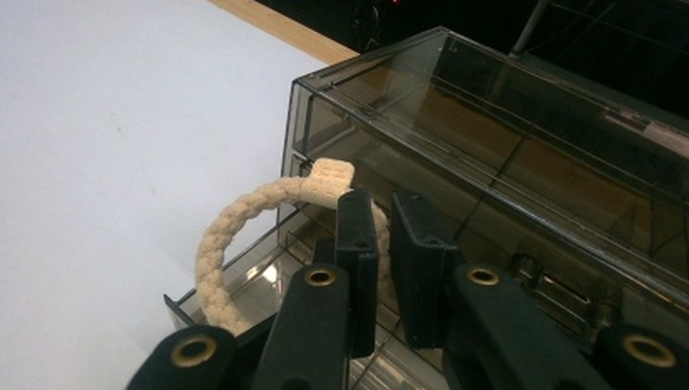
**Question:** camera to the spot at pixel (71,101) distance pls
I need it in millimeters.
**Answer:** about 260 millimeters

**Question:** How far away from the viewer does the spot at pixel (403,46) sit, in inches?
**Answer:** about 7.2 inches

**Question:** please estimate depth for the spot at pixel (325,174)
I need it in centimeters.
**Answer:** about 9.9 centimeters

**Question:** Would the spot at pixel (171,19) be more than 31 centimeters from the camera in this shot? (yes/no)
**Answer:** yes

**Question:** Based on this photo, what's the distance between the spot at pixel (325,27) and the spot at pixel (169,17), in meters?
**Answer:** about 1.431 meters

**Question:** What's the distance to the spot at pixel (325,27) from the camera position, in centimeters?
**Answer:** about 169.1 centimeters

